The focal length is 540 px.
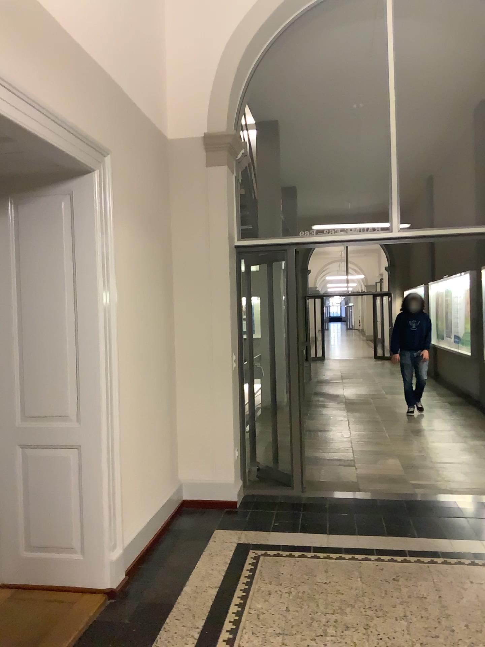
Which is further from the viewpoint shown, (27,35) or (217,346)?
(217,346)

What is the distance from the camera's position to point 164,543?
12.0 ft

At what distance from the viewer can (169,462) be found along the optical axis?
4328 mm

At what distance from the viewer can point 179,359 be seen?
4.43 m

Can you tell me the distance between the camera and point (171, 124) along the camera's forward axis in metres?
4.43

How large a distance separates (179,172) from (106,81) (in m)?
1.29

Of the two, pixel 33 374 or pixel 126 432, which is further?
pixel 126 432

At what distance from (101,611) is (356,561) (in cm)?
153

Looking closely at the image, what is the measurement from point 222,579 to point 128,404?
1165mm

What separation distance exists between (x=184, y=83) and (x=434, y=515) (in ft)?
12.8

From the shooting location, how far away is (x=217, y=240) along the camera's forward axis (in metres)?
4.32

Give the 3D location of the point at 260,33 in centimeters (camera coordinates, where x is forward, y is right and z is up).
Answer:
(431, 15, 227)

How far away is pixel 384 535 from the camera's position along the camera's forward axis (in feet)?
12.0

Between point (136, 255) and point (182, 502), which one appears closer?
point (136, 255)

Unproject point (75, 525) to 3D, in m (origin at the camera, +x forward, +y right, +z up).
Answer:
(3.00, -0.92, -1.17)

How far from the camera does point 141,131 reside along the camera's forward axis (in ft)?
12.5

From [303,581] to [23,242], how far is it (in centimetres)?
250

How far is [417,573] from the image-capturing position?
3.14 m

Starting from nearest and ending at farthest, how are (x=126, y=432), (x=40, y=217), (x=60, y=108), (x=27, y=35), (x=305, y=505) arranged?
(x=27, y=35) < (x=60, y=108) < (x=40, y=217) < (x=126, y=432) < (x=305, y=505)

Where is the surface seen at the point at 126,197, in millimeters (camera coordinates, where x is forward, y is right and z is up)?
(3412, -731, 756)

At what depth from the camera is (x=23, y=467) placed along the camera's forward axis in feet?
10.0

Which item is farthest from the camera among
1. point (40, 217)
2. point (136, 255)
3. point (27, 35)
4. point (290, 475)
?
point (290, 475)

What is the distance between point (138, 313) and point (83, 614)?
1755 millimetres
